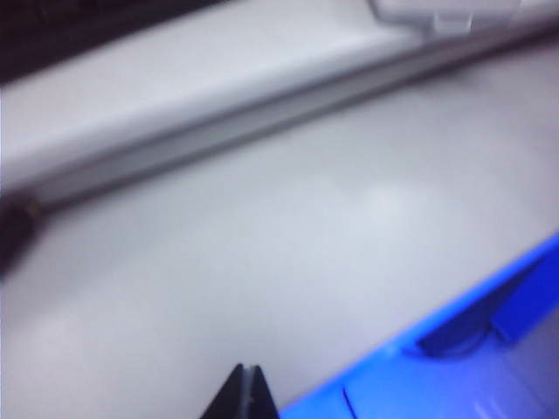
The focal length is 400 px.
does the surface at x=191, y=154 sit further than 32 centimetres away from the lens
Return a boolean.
false
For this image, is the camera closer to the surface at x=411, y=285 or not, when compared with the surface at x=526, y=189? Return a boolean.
true
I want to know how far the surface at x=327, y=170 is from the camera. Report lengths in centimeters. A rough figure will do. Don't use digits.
twenty-four centimetres
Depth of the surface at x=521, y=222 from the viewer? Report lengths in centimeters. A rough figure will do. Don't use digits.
twenty-three centimetres
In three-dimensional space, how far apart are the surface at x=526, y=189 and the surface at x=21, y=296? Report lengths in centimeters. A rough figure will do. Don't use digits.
twenty-eight centimetres
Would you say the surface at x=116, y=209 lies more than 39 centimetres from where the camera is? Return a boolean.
false
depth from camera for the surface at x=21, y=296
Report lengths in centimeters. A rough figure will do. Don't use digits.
eighteen centimetres
